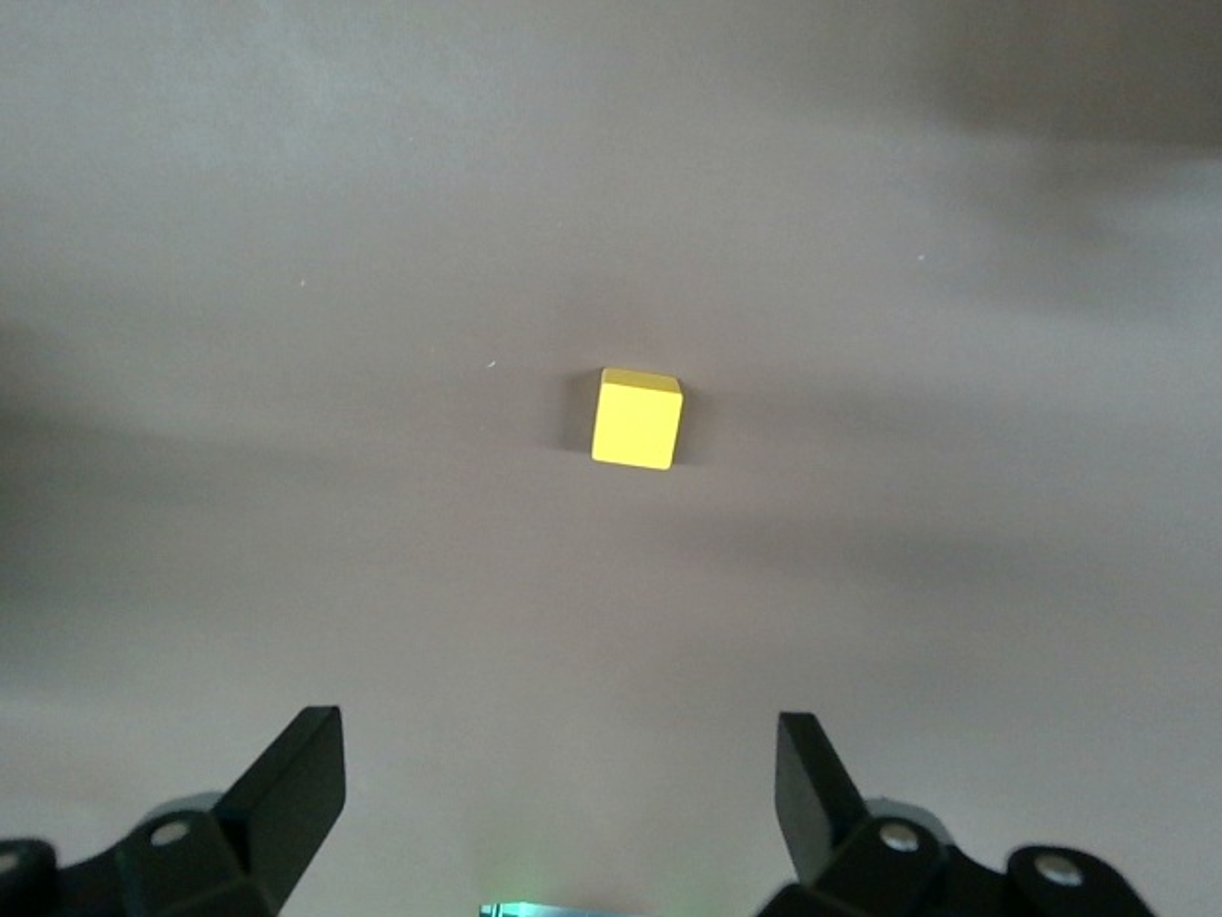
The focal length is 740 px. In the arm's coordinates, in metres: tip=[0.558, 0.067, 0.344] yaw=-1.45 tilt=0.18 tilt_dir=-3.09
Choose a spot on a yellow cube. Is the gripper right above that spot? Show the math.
Yellow cube: pixel (638, 402)
Going straight down, the gripper lands at: (598, 413)
Gap right in the picture ~ 0.025 m
Gap up in the picture ~ 0.006 m
Picture right, in the arm's axes = (cos(yaw), sin(yaw)) = (cos(-1.45), sin(-1.45)) = (0.121, -0.993)
Picture up, in the arm's axes = (-sin(yaw), cos(yaw)) = (0.993, 0.121)
Move = gap right * picture right + gap up * picture up = 0.025 * (0.121, -0.993) + 0.006 * (0.993, 0.121) = (0.009, -0.024) m
Goal = tip + move = (0.558, 0.067) + (0.009, -0.024) = (0.567, 0.043) m
Distance to move = sqrt(0.009**2 + (-0.024)**2) = 0.026 m
Lined up (within 0.02 m)? 0.026 >= 0.02, so no
